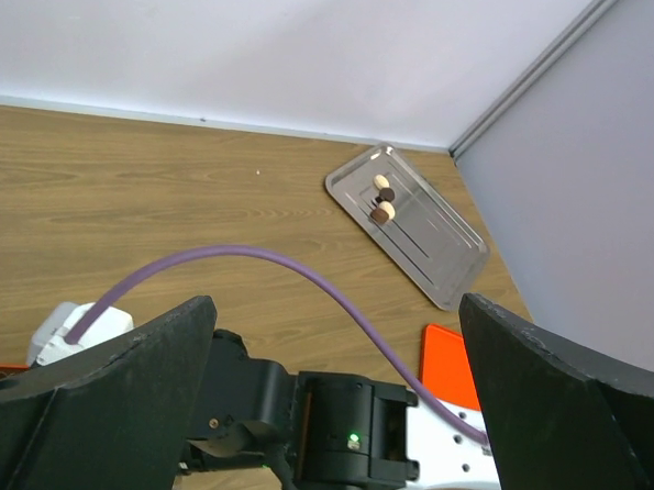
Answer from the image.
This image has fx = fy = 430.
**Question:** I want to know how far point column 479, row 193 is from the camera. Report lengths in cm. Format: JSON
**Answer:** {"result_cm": 109}

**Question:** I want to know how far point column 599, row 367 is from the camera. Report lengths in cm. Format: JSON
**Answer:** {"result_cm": 8}

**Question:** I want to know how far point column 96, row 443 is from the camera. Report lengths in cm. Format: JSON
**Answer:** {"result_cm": 8}

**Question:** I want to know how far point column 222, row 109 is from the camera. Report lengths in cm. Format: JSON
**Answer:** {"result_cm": 78}

